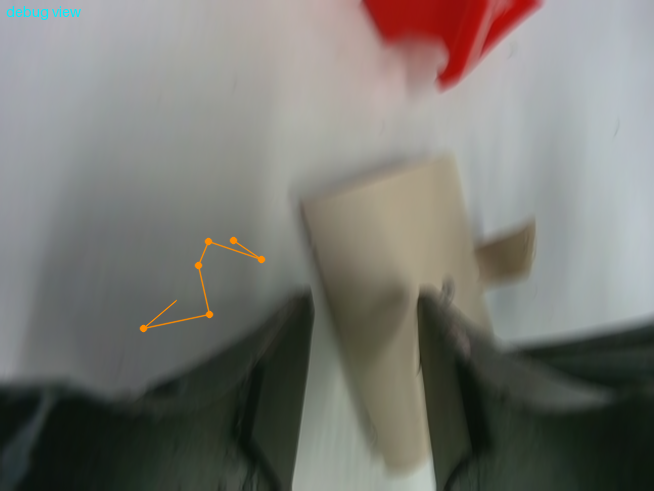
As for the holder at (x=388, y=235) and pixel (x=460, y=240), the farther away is pixel (x=460, y=240).
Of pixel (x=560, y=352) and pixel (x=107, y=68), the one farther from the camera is pixel (x=560, y=352).
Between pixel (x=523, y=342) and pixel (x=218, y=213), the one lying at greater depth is pixel (x=523, y=342).
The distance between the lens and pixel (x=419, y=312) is 5.5 inches.
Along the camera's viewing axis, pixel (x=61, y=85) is 4.7 inches out.
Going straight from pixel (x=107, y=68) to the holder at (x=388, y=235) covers 3.8 inches.
